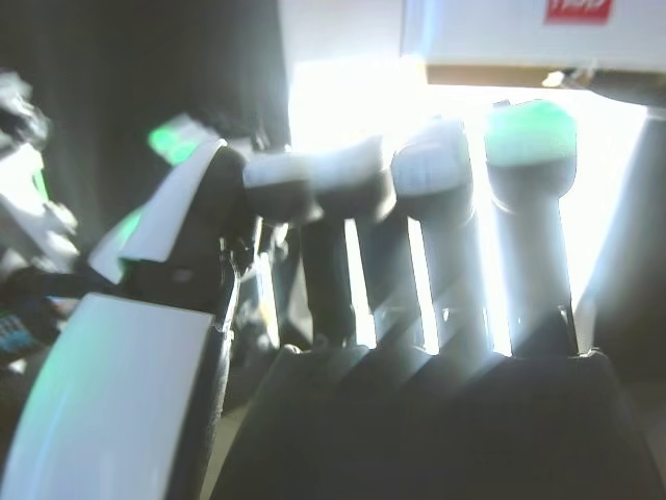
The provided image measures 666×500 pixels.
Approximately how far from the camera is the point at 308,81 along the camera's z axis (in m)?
0.63

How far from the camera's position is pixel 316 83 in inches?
24.67

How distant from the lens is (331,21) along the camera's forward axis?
566 mm
